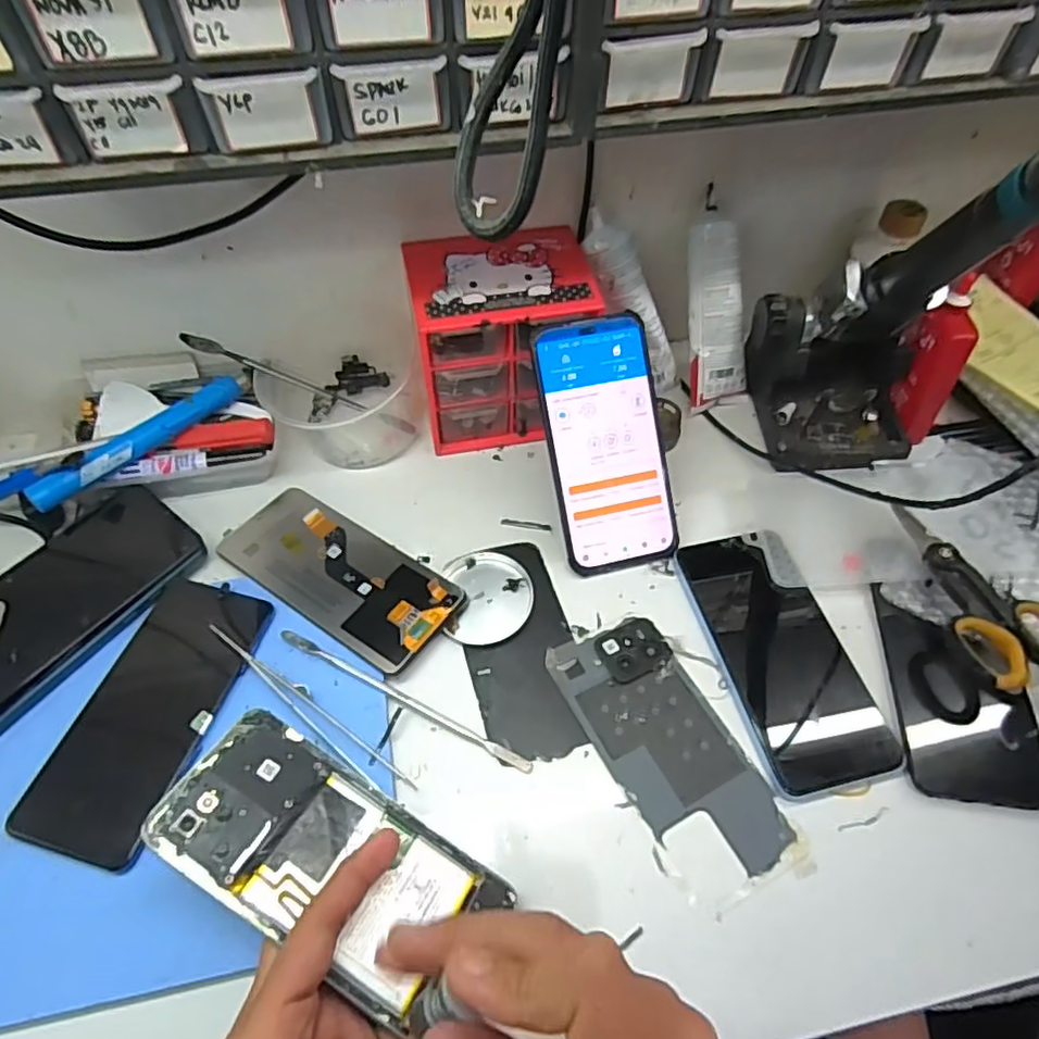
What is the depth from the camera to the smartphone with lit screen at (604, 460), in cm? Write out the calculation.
Opposite edges: (584, 319), (626, 566)
Real size across the view ~ 16.6 cm
Apparent size = sqrt((626 - 584)**2 + (566 - 319)**2) = 251 px
Focal length ~ 670 px
Distance from the camera = focal length * real size / apparent size = 670 * 16.6 / 251 = 44.3 cm
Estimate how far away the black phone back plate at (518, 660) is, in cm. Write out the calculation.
Opposite edges: (493, 548), (547, 762)
Real size across the view ~ 13.9 cm
Apparent size = sqrt((547 - 493)**2 + (762 - 548)**2) = 221 px
Distance from the camera = focal length * real size / apparent size = 670 * 13.9 / 221 = 42.1 cm
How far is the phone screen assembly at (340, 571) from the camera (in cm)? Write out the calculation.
Opposite edges: (256, 512), (432, 638)
Real size across the view ~ 14.2 cm
Apparent size = sqrt((432 - 256)**2 + (638 - 512)**2) = 216 px
Distance from the camera = focal length * real size / apparent size = 670 * 14.2 / 216 = 44.0 cm
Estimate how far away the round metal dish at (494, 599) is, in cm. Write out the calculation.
Opposite edges: (488, 550), (488, 646)
Real size across the view ~ 6.2 cm
Apparent size = 646 - 550 = 96 px
Distance from the camera = focal length * real size / apparent size = 670 * 6.2 / 96 = 43.3 cm
